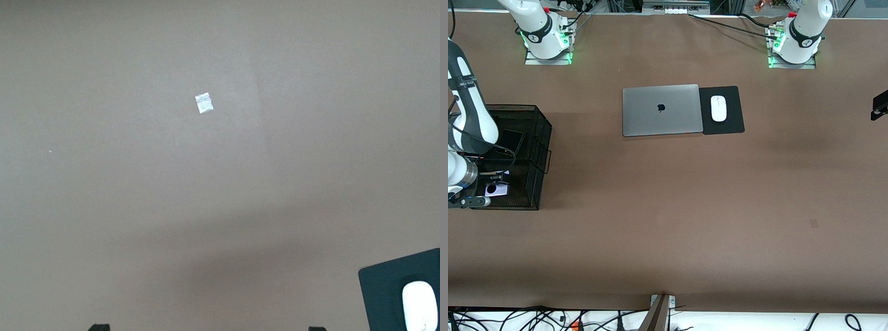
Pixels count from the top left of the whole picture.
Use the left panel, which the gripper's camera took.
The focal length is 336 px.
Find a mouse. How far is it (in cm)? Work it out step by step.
Location: (419, 308)
Endpoints: (404, 311), (436, 306)
Apparent span = sqrt((436 - 404)**2 + (311 - 306)**2) = 32 px
True span ~ 6.1 cm
Distance = focal length * true span / apparent span = 336 * 6.1 / 32 = 64.0 cm
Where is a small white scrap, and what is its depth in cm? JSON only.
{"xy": [203, 102], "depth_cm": 56.6}
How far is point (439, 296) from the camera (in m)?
0.628
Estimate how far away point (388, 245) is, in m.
0.612
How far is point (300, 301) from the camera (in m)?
0.630
